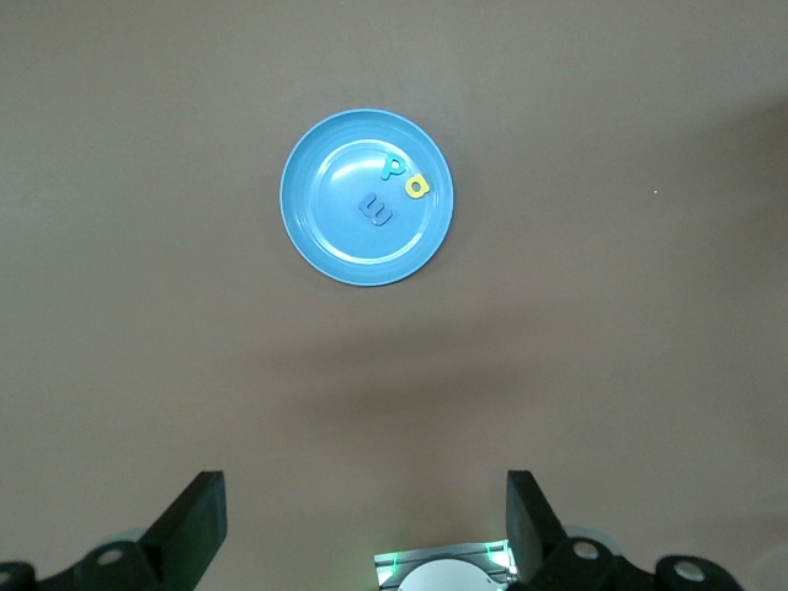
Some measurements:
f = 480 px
[request] Report the blue plate seen at (x=367, y=191)'s offset above or below the gripper's aim line in the gripper frame.
[1] down by 15.5 centimeters
[2] up by 15.5 centimeters
[reply] 2
[request] how much do we shift the wrist sideways to center the fingers on the blue plate seen at (x=367, y=191)
[1] right by 2.6 centimeters
[2] left by 2.6 centimeters
[reply] 2
[request] what is distance of the blue plate seen at (x=367, y=191) to the camera
[1] 55.8 centimeters
[2] 34.6 centimeters
[reply] 1
